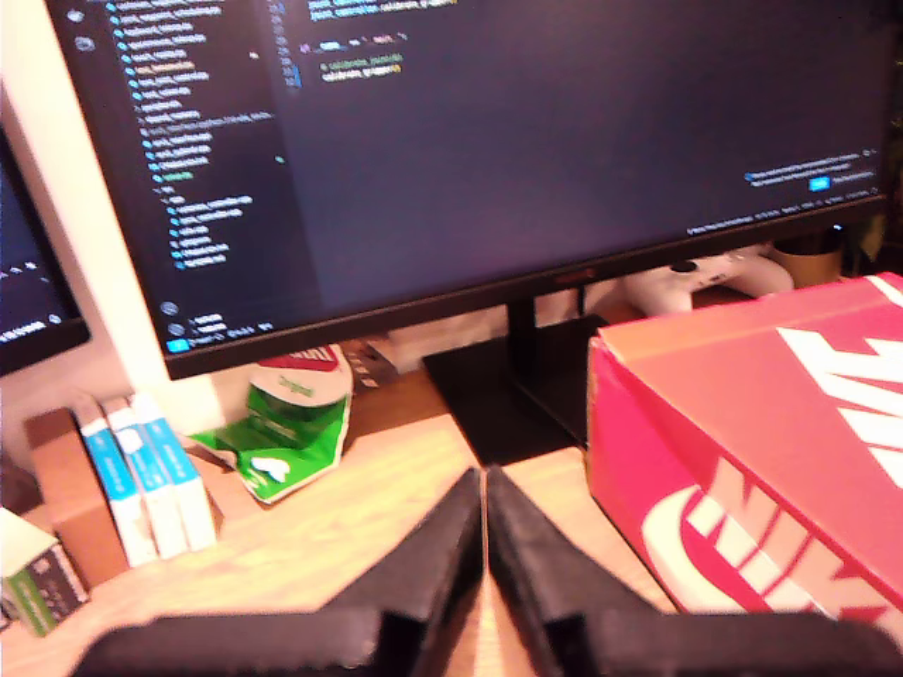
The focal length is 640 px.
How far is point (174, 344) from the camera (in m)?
0.390
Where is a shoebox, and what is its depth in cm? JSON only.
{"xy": [762, 439], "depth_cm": 28.3}
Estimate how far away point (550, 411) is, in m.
0.507
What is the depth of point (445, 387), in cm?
56.2
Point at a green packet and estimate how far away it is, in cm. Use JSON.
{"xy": [289, 415], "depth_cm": 52.1}
